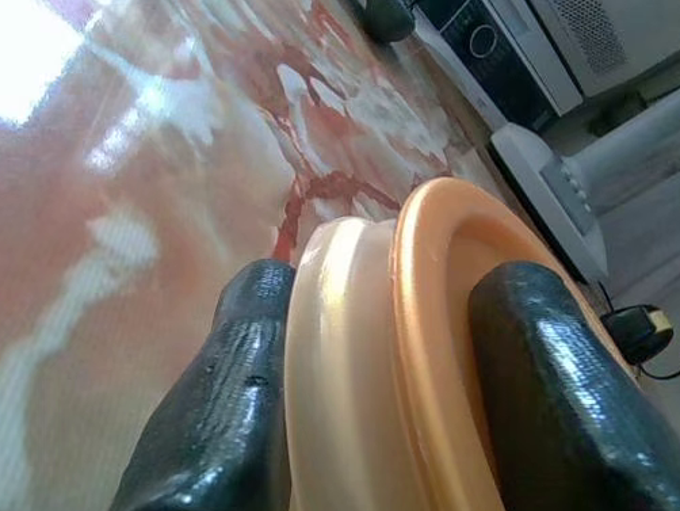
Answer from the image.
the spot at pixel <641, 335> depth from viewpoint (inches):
23.6
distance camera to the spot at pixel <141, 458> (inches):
2.4
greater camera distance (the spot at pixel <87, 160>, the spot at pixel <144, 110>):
spot at pixel <144, 110>
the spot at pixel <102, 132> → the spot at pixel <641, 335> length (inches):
24.2
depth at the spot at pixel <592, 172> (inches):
30.3
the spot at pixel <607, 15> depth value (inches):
34.6
